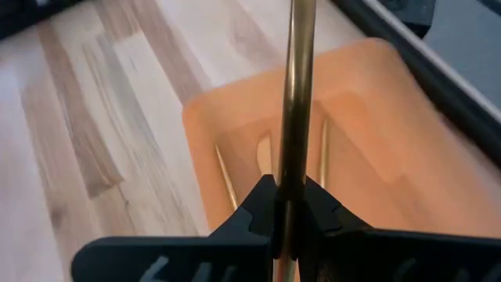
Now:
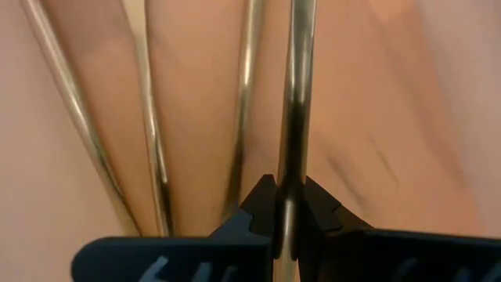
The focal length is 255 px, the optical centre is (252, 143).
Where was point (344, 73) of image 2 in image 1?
[372, 205]
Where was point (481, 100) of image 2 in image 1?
[456, 221]
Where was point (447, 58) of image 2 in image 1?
[429, 197]
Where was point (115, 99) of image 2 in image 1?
hidden
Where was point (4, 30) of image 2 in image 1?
[205, 182]
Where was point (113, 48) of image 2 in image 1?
hidden
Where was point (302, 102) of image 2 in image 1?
moved
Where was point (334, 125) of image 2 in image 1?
hidden
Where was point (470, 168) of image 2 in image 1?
hidden
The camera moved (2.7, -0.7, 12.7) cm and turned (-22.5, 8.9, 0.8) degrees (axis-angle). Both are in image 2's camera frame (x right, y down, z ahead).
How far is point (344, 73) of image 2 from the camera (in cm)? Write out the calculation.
Match in image 1: (372, 205)
Lens distortion: small
With the camera's turn undone = (372, 205) rotated by (22.5, -8.9, -0.8) degrees = (325, 101)
Disparity in y = 101 − 73 = 28 px
Pixels from centre = 101 − 143 = -42 px
Depth = (focal length × move down − pixels from centre × move ahead) / disparity = (255 × (-0.7) − (-42) × 12.7) / 28 = (-178.5 − (-533.4)) / 28 = 354.9 / 28 = 12.7 cm
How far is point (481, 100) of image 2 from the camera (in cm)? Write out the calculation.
Match in image 1: (456, 221)
Lens distortion: small
With the camera's turn undone = (456, 221) rotated by (22.5, -8.9, -0.8) degrees = (392, 114)
Disparity in x = 392 − 481 = -89 px
Pixels from centre = 392 − 252 = 140 px
Depth = (focal length × move right − pixels from centre × move ahead) / disparity = (255 × 2.7 − 140 × 12.7) / (-89) = (688.5 − 1778) / (-89) = -1089.5 / (-89) = 12.2 cm
